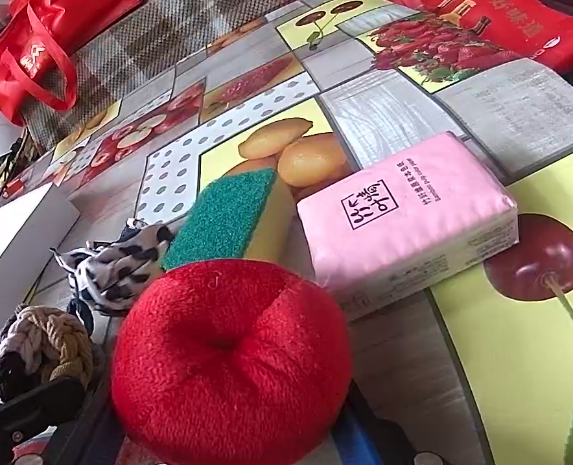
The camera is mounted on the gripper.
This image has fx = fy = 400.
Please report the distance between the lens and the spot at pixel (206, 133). Maybe 0.321 m.
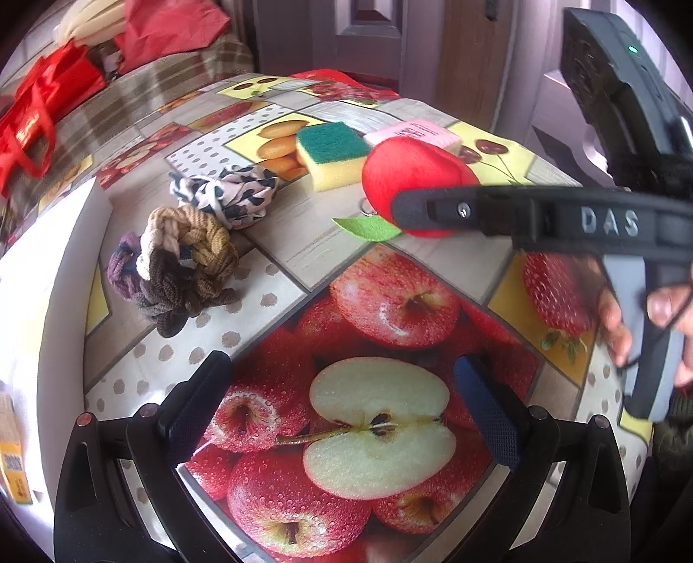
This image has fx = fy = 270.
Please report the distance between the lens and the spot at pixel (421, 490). Maybe 0.080 m.
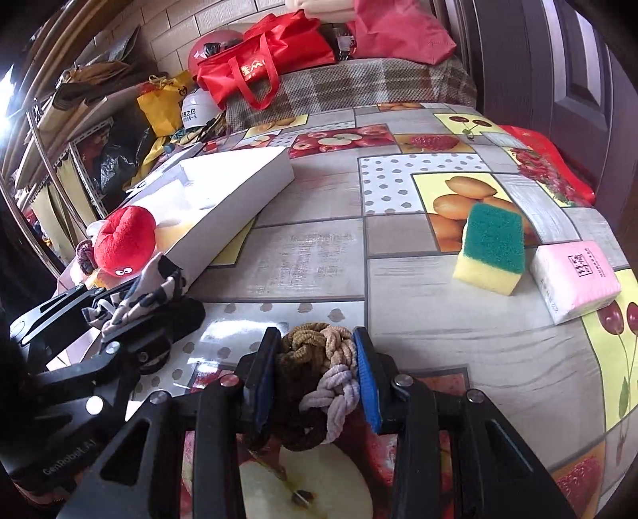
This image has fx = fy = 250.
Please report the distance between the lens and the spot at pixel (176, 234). Maybe 0.180 m.
